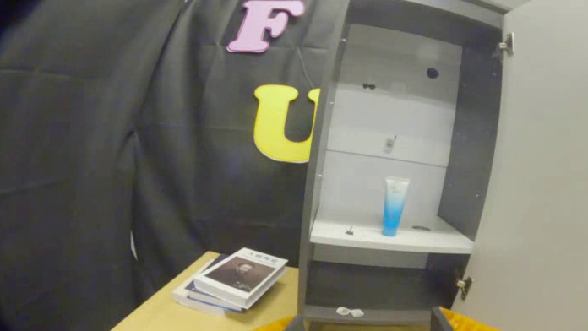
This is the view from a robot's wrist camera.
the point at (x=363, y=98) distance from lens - 782 mm
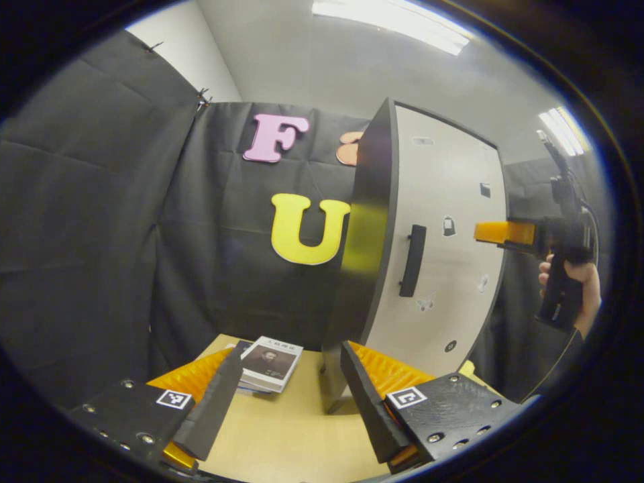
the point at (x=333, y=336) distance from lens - 630 mm
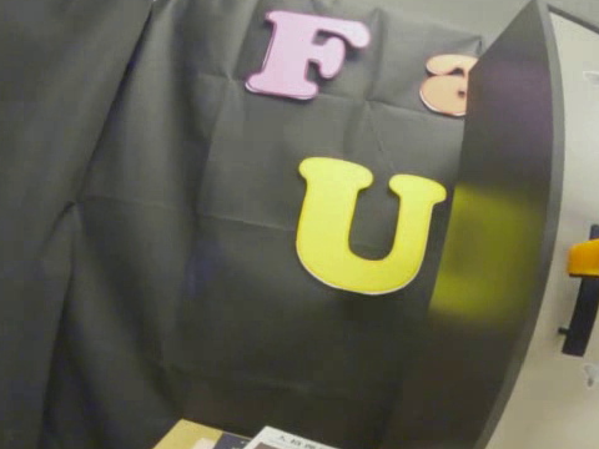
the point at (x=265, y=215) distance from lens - 945 mm
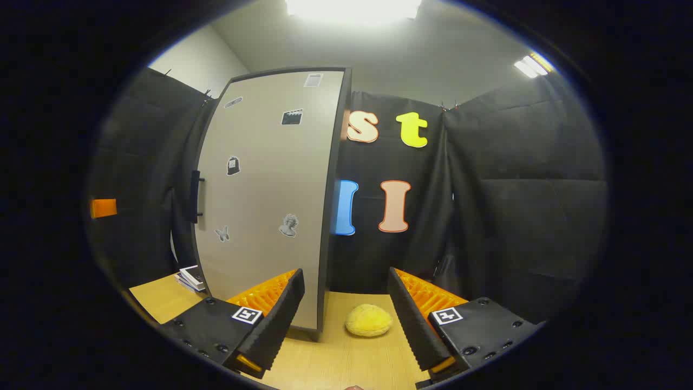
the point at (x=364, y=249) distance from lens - 1037 mm
